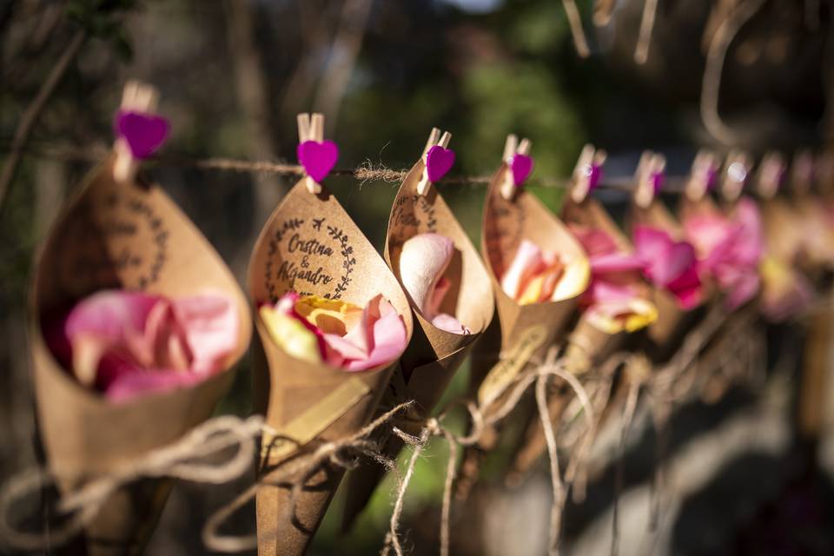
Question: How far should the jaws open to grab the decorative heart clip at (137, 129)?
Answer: A grasp on the decorative heart clip at (137, 129) requires a jaw opening of about 2.0 cm.

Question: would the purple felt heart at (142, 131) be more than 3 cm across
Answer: no

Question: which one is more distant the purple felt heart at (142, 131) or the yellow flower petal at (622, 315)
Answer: Given the purple felt heart at (142, 131) and the yellow flower petal at (622, 315), the farther one from the lens is the yellow flower petal.

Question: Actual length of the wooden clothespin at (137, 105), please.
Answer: At full length, the wooden clothespin at (137, 105) measures close to 3.6 cm.

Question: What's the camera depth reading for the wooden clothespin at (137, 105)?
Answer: The range from the camera to the wooden clothespin at (137, 105) is 29.1 cm.

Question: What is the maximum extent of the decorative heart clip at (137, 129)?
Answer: The physical length of the decorative heart clip at (137, 129) comes to roughly 3.5 cm.

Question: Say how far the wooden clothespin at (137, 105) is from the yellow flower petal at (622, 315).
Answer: Measured in 3D, the distance from the wooden clothespin at (137, 105) to the yellow flower petal at (622, 315) is 28.2 cm.

